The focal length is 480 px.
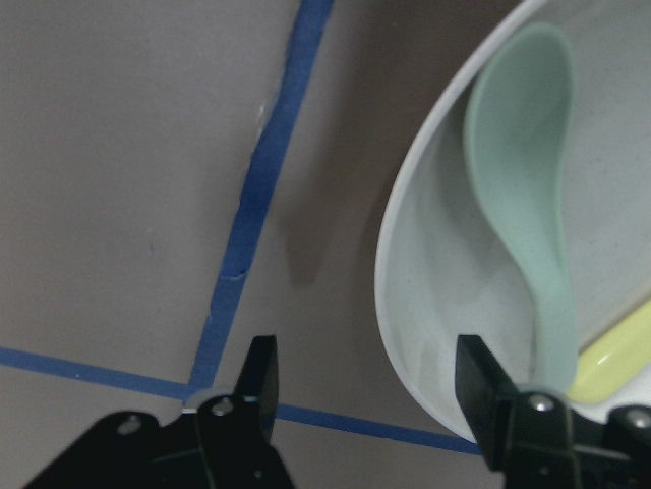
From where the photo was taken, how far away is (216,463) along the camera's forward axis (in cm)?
8.4

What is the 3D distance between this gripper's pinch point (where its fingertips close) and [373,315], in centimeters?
2.9

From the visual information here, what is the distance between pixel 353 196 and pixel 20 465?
20.4cm

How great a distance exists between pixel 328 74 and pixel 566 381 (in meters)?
0.154

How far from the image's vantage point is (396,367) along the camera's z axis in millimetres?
174

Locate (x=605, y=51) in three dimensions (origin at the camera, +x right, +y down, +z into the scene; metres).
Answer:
(0.081, -0.057, 0.141)

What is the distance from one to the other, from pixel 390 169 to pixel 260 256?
2.16 inches

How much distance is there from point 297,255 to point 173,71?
0.072m

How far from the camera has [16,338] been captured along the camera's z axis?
183 mm

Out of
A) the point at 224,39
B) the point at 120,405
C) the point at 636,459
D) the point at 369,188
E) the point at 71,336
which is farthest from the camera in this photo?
the point at 120,405

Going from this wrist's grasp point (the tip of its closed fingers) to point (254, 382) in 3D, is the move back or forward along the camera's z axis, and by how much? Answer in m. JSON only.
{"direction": "back", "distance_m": 0.039}

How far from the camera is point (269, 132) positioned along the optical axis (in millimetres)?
148

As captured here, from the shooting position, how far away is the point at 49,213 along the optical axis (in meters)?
0.157

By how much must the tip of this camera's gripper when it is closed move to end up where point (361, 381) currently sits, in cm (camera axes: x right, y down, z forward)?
(0.0, 2.1, 4.6)

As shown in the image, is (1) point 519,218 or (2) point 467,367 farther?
(1) point 519,218

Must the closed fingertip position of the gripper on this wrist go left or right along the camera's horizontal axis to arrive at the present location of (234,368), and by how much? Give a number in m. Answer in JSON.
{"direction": "left", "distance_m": 0.053}

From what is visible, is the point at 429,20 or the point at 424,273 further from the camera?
the point at 424,273

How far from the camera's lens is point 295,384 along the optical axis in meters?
0.204

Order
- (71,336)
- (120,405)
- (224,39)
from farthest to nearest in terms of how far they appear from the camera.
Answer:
(120,405)
(71,336)
(224,39)

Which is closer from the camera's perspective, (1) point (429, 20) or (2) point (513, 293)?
(1) point (429, 20)

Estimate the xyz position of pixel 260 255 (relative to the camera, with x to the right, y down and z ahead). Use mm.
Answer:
(-26, 4, 170)

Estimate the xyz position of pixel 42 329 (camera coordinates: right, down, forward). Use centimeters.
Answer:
(-11.1, 3.3, 18.1)

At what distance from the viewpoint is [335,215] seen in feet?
0.536

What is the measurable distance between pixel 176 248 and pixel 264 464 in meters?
0.102

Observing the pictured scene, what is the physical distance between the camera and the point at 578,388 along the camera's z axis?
0.195m

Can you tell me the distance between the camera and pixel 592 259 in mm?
179

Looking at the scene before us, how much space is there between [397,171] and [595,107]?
65 millimetres
